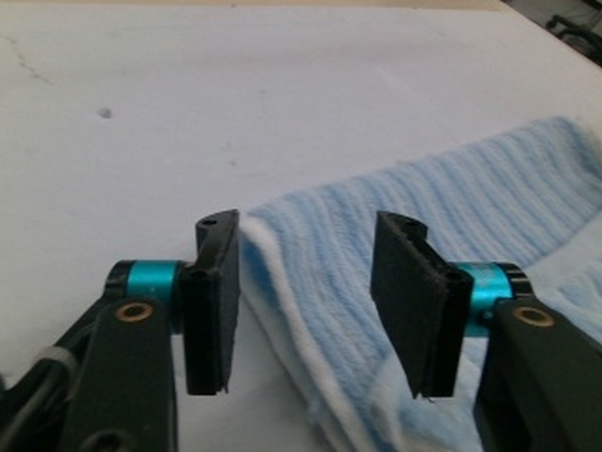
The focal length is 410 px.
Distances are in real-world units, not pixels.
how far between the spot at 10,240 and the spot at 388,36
~12 in
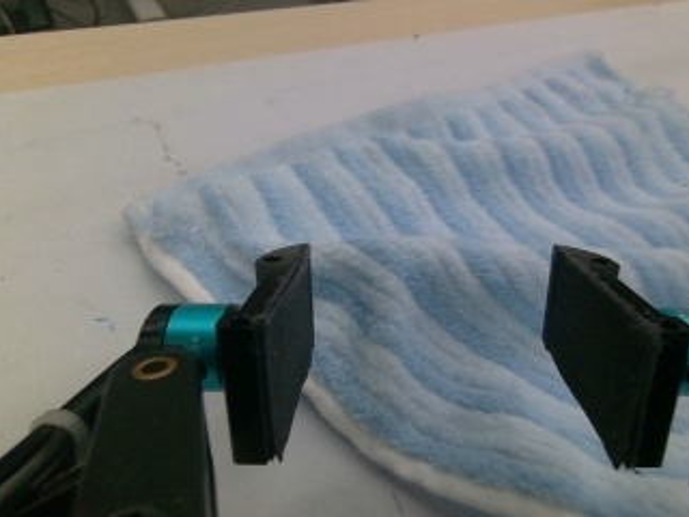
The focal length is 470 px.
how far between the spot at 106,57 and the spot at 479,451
~9 in
